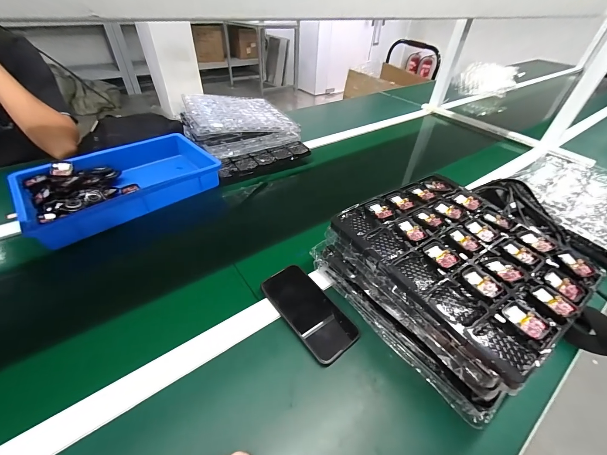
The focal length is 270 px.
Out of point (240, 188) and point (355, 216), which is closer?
point (355, 216)

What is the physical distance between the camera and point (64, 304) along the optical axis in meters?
1.060

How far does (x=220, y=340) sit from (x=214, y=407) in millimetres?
79

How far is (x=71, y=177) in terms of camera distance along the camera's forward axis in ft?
1.917

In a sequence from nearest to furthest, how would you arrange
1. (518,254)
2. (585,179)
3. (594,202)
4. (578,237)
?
(518,254) < (578,237) < (594,202) < (585,179)

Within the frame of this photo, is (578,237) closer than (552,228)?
No

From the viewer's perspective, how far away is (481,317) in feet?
1.002

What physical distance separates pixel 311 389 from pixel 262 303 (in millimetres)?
143

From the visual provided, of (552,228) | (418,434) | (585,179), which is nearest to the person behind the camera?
(418,434)

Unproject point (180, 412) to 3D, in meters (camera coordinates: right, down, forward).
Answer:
(-0.151, 0.228, 0.331)

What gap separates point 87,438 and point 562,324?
55.1 centimetres

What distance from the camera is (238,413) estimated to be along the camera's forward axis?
0.331 metres

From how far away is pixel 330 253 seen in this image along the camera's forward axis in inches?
17.45

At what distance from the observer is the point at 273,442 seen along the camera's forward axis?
307mm

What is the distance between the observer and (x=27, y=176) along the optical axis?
0.557 meters

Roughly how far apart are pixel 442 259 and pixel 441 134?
1.035 meters

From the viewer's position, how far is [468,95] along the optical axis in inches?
53.86

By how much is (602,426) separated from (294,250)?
1.228 meters

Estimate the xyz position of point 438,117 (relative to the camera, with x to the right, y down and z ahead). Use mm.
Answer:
(593, -486, 1185)

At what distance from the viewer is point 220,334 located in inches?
15.13

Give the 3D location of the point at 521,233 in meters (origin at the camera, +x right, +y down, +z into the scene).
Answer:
(0.329, 0.010, 0.406)

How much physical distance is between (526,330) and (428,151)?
45.00 inches

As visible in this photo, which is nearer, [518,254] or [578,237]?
[518,254]
